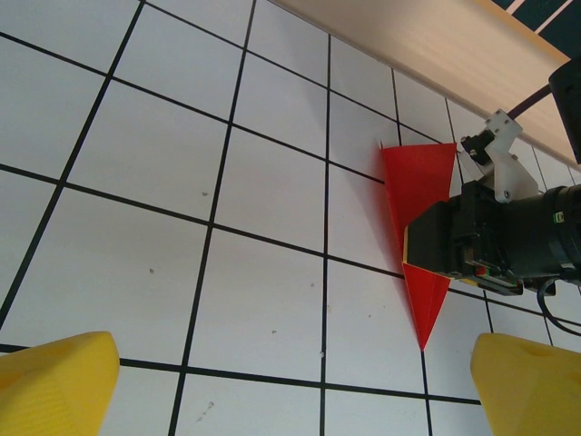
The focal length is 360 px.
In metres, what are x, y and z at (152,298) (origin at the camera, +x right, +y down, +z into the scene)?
(-0.086, 0.049, 0.226)

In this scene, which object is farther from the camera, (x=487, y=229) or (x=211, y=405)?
(x=487, y=229)

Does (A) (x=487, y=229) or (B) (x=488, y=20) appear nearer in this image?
(A) (x=487, y=229)

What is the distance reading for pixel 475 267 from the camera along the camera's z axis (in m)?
0.255

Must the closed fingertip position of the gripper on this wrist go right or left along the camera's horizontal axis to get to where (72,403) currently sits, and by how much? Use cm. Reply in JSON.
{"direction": "left", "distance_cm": 4.8}

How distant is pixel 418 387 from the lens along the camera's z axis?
0.957 feet

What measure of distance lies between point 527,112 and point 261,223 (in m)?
0.535

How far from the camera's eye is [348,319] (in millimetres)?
287

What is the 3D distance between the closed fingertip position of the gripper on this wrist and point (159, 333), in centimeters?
15.4

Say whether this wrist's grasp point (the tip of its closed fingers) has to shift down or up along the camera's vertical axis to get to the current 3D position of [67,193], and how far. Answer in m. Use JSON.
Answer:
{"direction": "up", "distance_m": 0.051}

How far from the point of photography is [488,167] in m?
0.284

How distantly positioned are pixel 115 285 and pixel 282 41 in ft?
1.024

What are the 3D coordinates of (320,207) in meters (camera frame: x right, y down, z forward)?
(0.029, -0.011, 0.322)

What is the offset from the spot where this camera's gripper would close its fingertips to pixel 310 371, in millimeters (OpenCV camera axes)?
(14, 73, 162)

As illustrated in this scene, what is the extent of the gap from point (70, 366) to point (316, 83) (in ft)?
1.224

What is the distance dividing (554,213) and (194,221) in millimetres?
239

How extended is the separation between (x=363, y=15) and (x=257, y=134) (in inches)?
10.29

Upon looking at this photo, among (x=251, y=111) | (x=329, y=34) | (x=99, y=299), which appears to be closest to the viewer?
(x=99, y=299)

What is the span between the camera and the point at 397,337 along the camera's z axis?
30.3cm

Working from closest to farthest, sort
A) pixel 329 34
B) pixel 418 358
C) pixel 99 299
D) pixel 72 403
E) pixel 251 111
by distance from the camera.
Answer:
pixel 72 403, pixel 99 299, pixel 418 358, pixel 251 111, pixel 329 34

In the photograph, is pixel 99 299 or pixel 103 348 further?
pixel 99 299

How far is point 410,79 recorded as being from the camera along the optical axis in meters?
0.493

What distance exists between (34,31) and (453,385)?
0.438m

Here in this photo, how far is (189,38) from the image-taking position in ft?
1.088

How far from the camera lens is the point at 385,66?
18.68 inches

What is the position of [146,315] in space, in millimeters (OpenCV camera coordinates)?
(-88, 59, 220)

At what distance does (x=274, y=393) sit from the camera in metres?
0.237
